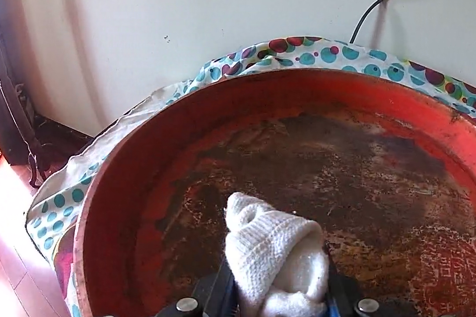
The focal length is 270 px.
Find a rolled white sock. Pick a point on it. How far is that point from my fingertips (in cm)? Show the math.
Where the fingertips would meet: at (276, 251), depth ≈ 13.1 cm
Rolled white sock: at (276, 260), depth ≈ 9.4 cm
Forward = object depth − fingertip depth = 9.4 − 13.1 = -3.7 cm
Right of the fingertips ≈ 0.0 cm
Down from the fingertips ≈ -0.6 cm
Straight-line distance = √(forward² + right² + down²) = √((-3.7)² + 0.0² + (-0.6)²) = 3.7 cm
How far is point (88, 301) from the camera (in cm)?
9.4
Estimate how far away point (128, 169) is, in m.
0.18
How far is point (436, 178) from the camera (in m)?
0.21
